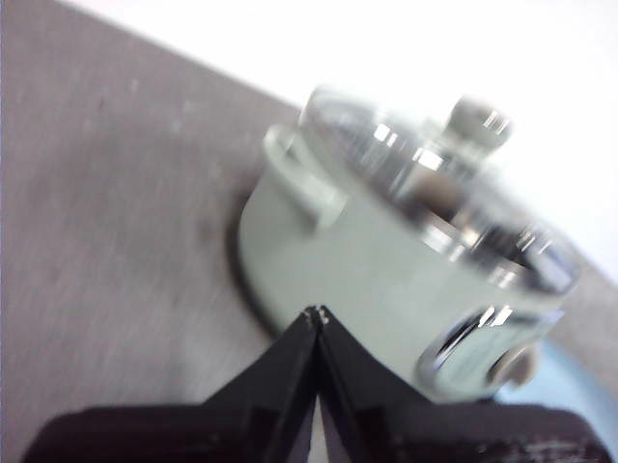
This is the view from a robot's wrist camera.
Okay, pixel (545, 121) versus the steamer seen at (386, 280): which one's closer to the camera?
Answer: the steamer seen at (386, 280)
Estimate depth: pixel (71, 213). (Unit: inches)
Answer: 12.3in
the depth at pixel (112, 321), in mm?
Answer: 260mm
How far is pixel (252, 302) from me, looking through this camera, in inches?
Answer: 13.2in
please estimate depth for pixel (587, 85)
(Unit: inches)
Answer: 35.2in
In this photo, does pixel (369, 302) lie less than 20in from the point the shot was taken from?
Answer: yes
